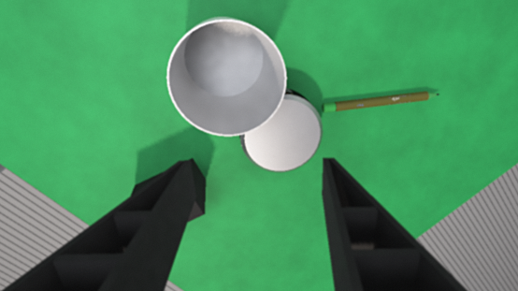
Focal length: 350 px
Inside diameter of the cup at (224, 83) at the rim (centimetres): 8.2 cm
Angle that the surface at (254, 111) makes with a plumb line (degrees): 2°
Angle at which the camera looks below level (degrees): 66°
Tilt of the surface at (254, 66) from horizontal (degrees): 0°
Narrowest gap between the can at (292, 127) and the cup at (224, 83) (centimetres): 0.7 cm
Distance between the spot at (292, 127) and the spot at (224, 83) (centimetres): 8.1 cm
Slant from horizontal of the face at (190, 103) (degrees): 88°
